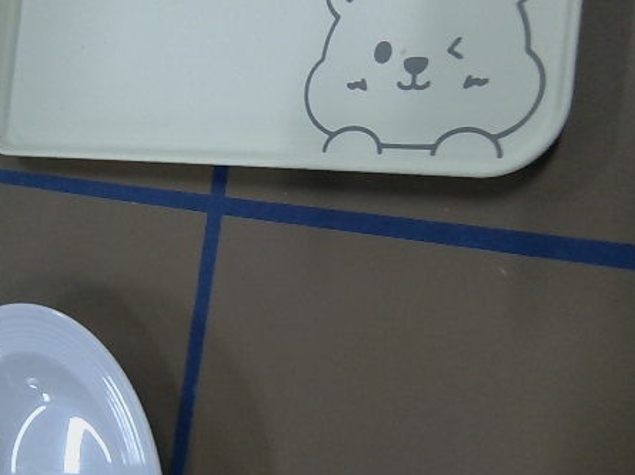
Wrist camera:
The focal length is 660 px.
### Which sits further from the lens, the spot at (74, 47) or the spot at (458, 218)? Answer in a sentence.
Seen from the camera, of the spot at (458, 218) and the spot at (74, 47) the further one is the spot at (74, 47).

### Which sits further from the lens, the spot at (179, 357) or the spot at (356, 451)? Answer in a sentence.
Seen from the camera, of the spot at (356, 451) and the spot at (179, 357) the further one is the spot at (179, 357).

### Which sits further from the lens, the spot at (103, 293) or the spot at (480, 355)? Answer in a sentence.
Seen from the camera, of the spot at (480, 355) and the spot at (103, 293) the further one is the spot at (103, 293).

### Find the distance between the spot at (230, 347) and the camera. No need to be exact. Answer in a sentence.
Seen from the camera, the spot at (230, 347) lies at a depth of 35 centimetres.

